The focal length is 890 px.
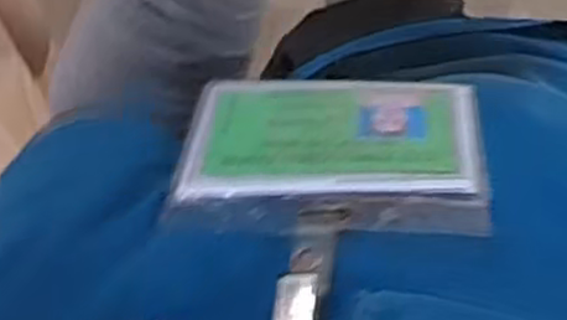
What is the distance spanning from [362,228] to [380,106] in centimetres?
6.6

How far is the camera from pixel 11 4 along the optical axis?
70.0 cm

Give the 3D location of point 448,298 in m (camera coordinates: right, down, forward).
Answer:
(0.045, 0.038, 0.243)

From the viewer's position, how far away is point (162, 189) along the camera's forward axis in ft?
0.95

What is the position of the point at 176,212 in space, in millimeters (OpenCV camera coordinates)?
(-33, 16, 280)

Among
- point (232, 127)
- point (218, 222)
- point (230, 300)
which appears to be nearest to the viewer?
point (230, 300)

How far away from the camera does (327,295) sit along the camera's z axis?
0.799 ft

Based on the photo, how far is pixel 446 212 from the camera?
0.27 meters

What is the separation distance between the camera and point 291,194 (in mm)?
281

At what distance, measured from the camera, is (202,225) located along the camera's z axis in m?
0.28

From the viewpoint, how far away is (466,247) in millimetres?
260

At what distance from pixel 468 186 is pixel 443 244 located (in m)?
0.03

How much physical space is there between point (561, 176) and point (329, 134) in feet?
0.26

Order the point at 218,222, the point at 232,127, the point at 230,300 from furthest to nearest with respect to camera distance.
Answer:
the point at 232,127, the point at 218,222, the point at 230,300

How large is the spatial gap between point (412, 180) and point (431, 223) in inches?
0.76

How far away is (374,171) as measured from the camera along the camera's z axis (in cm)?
28.5

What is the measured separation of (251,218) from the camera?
275 millimetres

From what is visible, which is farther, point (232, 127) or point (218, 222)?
point (232, 127)

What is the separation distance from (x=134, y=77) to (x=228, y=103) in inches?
2.70

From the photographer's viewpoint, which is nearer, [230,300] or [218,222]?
[230,300]

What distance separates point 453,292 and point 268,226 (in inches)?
2.40

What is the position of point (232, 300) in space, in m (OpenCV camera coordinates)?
(-0.013, 0.037, 0.242)
